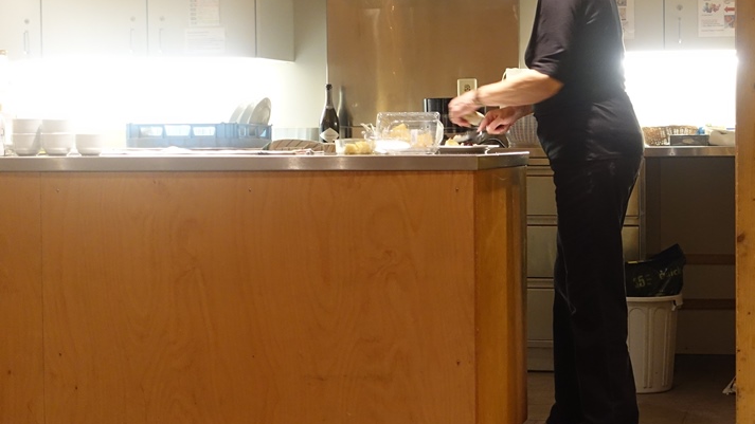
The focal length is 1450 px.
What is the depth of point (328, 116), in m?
6.51
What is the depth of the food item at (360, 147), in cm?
408.8
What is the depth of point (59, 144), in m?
4.26
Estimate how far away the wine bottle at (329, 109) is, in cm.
655.0
